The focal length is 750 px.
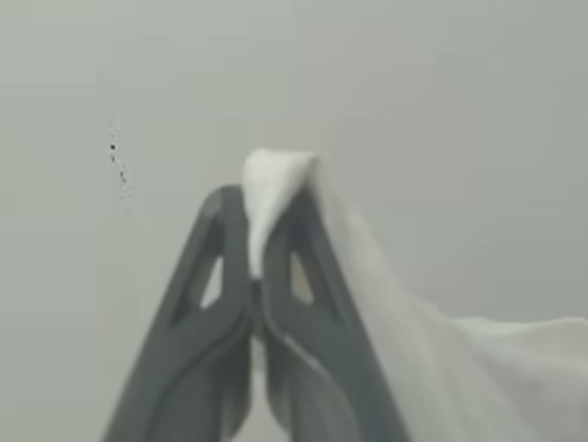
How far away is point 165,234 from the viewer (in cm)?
66.2

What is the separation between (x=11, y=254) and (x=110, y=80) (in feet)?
0.568

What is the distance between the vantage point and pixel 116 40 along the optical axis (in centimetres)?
66.6

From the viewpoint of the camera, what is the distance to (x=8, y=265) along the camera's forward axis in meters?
0.623

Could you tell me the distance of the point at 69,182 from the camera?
2.110 ft

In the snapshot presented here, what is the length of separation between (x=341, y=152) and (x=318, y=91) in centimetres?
6.4

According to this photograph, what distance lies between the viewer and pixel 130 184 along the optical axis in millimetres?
659

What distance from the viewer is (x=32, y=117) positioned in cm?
63.8

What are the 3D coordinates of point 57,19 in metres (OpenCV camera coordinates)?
(-0.211, -0.180, 0.652)

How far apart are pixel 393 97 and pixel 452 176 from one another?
0.100 metres

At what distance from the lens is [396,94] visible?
0.748m

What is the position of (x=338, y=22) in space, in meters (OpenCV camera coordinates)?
(0.044, -0.200, 0.737)

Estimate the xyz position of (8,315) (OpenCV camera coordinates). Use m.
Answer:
(-0.234, 0.076, 0.620)

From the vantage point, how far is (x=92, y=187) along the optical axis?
0.648m

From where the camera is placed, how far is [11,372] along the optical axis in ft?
2.025

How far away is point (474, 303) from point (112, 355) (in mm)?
344
